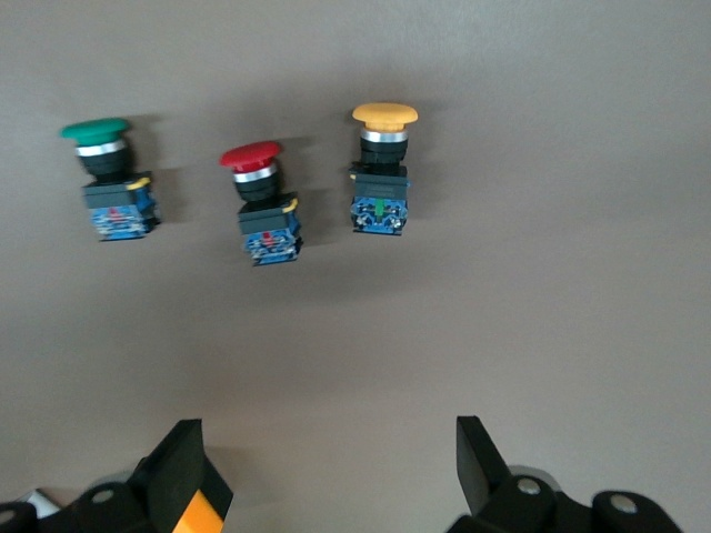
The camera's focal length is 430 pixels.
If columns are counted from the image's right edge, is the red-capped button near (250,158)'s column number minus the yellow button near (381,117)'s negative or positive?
Positive
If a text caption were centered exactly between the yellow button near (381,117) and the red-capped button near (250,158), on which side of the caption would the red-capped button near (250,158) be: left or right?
Left
